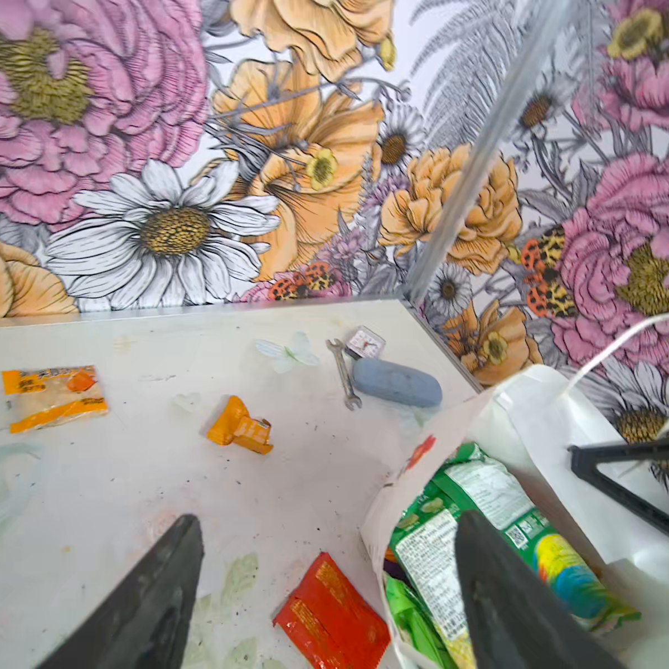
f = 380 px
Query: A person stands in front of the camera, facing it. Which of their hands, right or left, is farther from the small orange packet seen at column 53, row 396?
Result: left
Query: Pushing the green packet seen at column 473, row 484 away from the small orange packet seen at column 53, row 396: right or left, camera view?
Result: right
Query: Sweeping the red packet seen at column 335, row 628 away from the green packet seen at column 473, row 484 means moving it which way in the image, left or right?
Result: left
